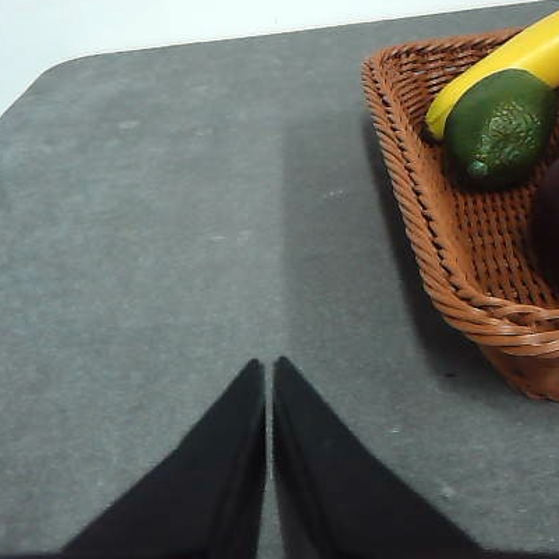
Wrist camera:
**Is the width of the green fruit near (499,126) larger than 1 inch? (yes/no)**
yes

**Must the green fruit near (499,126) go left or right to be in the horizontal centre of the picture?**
left

